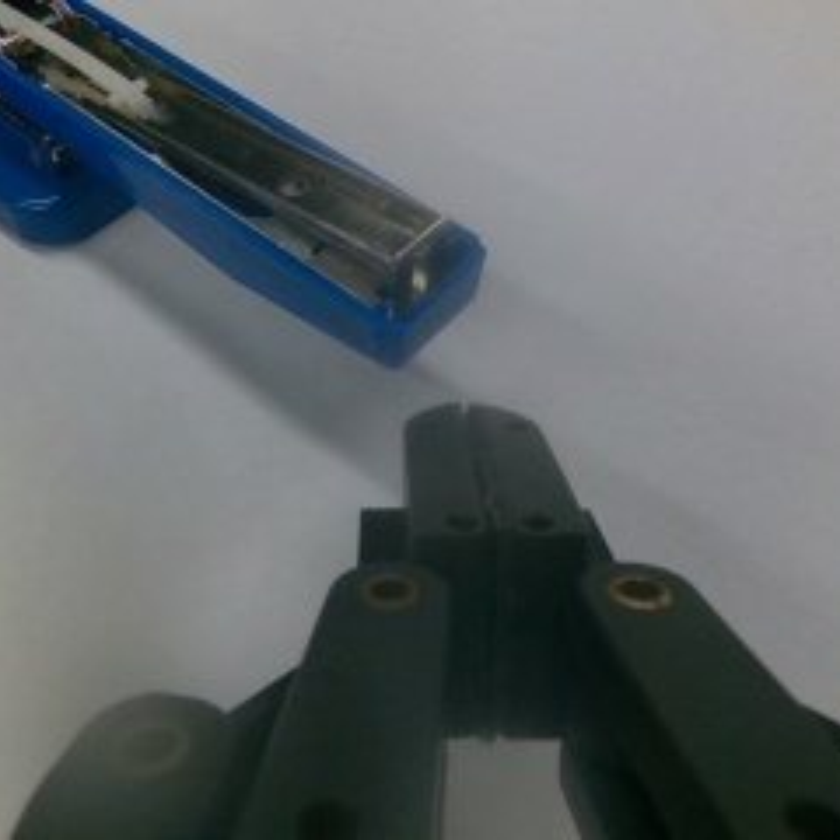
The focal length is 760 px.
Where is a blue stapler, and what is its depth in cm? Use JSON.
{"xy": [183, 159], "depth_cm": 13.0}
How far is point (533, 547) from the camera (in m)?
0.075
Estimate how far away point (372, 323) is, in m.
0.114
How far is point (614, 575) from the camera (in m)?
0.071
